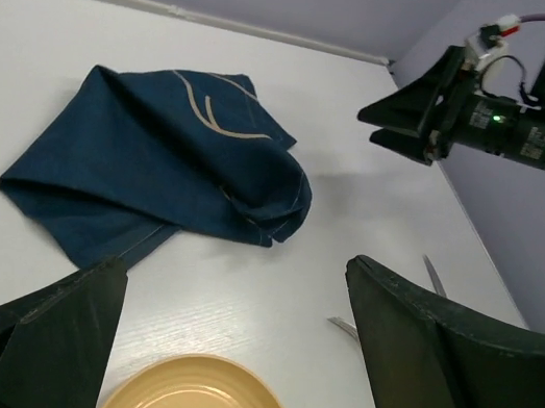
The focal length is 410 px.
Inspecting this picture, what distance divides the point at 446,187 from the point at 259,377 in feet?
1.86

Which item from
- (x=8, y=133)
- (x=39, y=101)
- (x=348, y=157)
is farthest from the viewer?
(x=348, y=157)

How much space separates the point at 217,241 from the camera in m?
0.46

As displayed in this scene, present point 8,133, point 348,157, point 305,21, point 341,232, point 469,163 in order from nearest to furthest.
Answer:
point 8,133 < point 341,232 < point 348,157 < point 305,21 < point 469,163

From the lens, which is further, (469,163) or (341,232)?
(469,163)

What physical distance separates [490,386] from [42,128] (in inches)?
17.66

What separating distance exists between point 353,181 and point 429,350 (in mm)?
576

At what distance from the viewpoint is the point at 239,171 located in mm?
452

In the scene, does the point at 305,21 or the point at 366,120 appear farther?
the point at 305,21

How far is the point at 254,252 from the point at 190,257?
8.3 centimetres

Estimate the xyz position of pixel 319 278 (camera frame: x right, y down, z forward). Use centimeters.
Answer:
(5.8, 9.4, 51.2)

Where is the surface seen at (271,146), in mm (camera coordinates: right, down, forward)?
(-1, -62, 443)

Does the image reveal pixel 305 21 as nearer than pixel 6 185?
No

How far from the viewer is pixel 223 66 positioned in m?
0.62

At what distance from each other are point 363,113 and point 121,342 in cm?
35.1

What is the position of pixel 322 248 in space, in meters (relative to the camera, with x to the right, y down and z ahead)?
(0.066, 0.059, 0.541)

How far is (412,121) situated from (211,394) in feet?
1.14

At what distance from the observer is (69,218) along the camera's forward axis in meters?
0.38

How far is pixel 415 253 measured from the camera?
645 mm

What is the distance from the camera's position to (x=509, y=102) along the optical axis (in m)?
0.43

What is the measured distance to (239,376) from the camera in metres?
0.38

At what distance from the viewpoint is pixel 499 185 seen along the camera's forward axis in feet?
2.64

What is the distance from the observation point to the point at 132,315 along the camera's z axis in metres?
0.37
